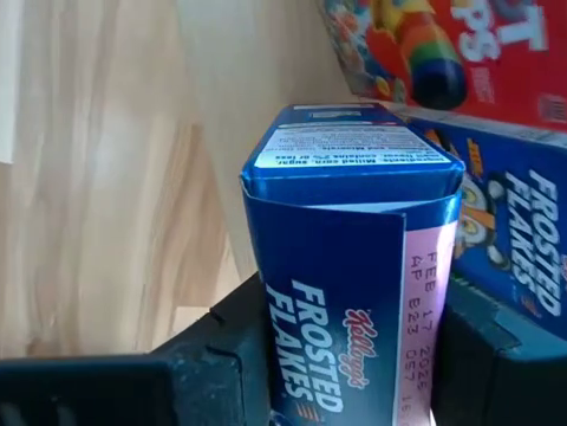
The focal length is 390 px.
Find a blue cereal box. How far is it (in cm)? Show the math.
Location: (346, 256)
Opposite edges: (258, 265), (449, 265)
Size in pixels = 449 - 258 = 191 px
Real size ≈ 3.4 cm
Depth = focal length · real size / size in pixels = 390 · 3.4 / 191 = 6.9 cm
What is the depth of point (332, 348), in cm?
7.2
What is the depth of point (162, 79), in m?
0.291
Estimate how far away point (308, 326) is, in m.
0.071
